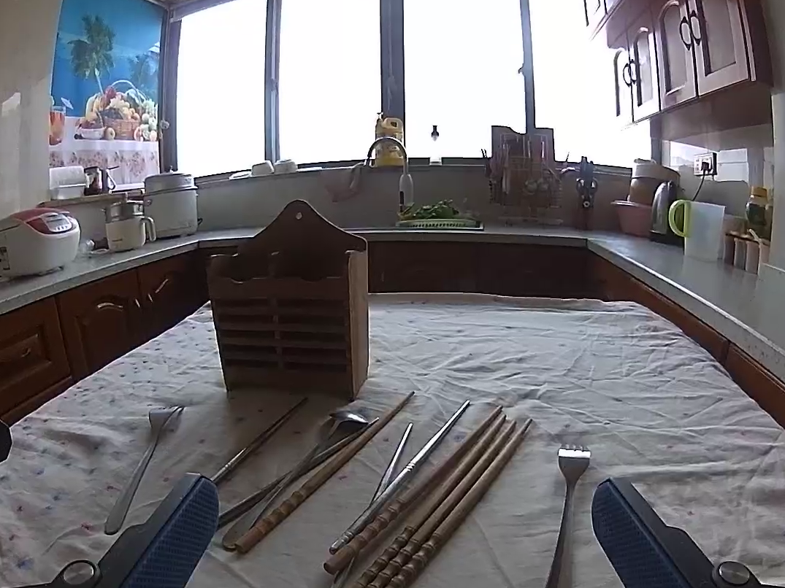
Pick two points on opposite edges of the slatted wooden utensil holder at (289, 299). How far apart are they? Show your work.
Real size: about 18.7 cm
Edge pixels: (286, 206), (289, 390)
Size in pixels = sqrt((289 - 286)^2 + (390 - 206)^2) = 184 px
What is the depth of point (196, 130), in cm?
217.4
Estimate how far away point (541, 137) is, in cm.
164.4
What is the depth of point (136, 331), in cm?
128.8
